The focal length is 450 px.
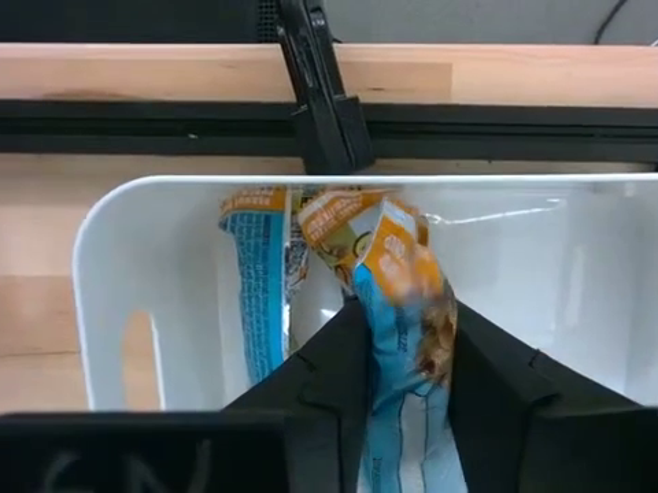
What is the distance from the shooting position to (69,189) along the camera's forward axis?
197 mm

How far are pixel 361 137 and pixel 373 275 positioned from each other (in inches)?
3.26

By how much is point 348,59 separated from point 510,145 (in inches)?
2.90

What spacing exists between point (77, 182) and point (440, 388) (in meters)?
0.178

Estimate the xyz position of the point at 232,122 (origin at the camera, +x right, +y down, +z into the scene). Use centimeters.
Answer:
(-3.6, -4.7, 17.2)

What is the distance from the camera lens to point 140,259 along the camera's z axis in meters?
0.135

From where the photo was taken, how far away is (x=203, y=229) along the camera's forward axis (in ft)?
0.591

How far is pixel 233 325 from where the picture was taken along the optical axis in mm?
200

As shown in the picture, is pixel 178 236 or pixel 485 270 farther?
pixel 485 270

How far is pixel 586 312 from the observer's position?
0.584 feet

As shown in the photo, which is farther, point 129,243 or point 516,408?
point 129,243

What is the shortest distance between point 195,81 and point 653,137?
0.181 m

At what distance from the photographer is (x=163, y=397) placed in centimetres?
15.1

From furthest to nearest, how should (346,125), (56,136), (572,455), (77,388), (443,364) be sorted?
(77,388) > (56,136) > (346,125) > (443,364) > (572,455)

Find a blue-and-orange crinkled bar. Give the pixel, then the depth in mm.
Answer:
[405, 308], 83 mm

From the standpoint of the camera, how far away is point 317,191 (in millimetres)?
137

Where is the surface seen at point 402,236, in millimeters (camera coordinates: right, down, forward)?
(15, -2, 91)

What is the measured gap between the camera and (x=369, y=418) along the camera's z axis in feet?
0.286
